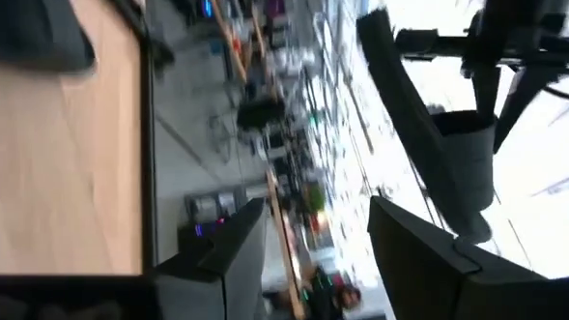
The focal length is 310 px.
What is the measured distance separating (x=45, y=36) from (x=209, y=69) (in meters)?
4.67

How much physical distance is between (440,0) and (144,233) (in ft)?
13.08

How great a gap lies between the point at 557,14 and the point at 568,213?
127.02 inches

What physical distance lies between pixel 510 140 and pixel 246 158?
3.29 m

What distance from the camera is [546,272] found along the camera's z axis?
295.2 cm

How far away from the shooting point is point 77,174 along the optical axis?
0.34 metres

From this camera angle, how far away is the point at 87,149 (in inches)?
16.44

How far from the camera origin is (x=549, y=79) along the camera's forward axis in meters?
0.24

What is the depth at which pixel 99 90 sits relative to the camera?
475 mm

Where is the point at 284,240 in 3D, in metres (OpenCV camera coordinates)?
(0.000, 0.681, 2.659)

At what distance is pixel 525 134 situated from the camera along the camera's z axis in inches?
111.09

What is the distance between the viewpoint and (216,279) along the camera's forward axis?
0.06 m

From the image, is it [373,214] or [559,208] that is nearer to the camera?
[373,214]

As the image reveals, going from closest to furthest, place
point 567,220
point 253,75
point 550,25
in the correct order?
point 550,25 < point 567,220 < point 253,75

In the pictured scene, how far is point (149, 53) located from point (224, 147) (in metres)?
3.91

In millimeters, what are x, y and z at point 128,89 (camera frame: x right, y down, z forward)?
(-287, -130, 572)

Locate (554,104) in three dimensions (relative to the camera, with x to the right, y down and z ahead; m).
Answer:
(2.167, -0.442, 2.455)

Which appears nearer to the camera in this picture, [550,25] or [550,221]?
[550,25]

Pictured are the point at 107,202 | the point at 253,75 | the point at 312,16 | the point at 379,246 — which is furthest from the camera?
the point at 312,16

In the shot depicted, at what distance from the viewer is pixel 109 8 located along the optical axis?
1.864 ft

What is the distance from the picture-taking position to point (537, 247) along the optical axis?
2.98 meters

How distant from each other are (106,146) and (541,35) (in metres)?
0.52

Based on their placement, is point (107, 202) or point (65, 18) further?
point (107, 202)
